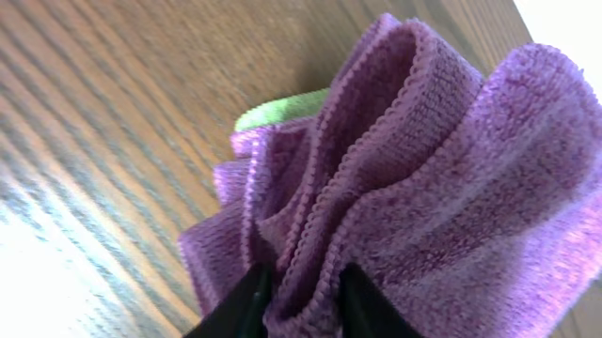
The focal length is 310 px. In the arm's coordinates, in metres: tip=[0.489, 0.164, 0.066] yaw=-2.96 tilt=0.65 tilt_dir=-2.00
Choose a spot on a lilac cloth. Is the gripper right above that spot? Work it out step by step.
Lilac cloth: at (429, 184)
Going straight down, the gripper lands at: (300, 277)
Error right in the picture ≈ 0.035 m
Error up in the picture ≈ 0.029 m
Picture right, in the arm's axes = (cos(yaw), sin(yaw)) = (cos(-2.96), sin(-2.96)) = (-0.984, -0.181)
Picture up, in the arm's axes = (-sin(yaw), cos(yaw)) = (0.181, -0.984)
Move = error right × picture right + error up × picture up = 0.035 × (-0.984, -0.181) + 0.029 × (0.181, -0.984) = (-0.029, -0.035) m
Target = tip + move = (0.489, 0.164) + (-0.029, -0.035) = (0.460, 0.129) m
Length of the move = √((-0.029)² + (-0.035)²) = 0.045 m
Lined up (within 0.02 m)? 0.045 ≥ 0.02, so no
